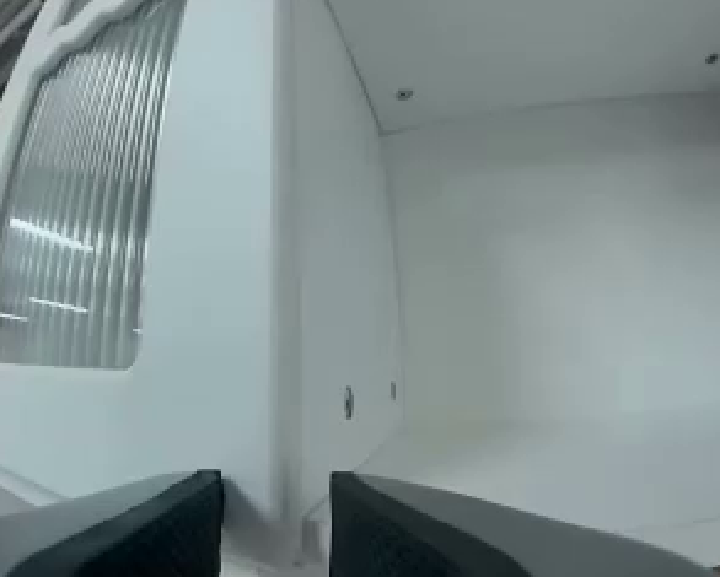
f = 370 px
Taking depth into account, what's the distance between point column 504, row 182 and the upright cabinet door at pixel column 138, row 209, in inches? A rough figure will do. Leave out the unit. 13
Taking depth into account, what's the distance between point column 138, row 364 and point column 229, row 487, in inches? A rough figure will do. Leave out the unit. 2
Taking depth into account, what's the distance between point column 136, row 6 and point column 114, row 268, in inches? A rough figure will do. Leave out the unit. 8
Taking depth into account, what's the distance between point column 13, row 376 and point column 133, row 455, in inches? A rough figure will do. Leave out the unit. 4
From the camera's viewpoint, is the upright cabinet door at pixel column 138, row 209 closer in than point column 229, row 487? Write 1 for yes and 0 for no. 0
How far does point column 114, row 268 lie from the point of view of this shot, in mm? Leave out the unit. 144
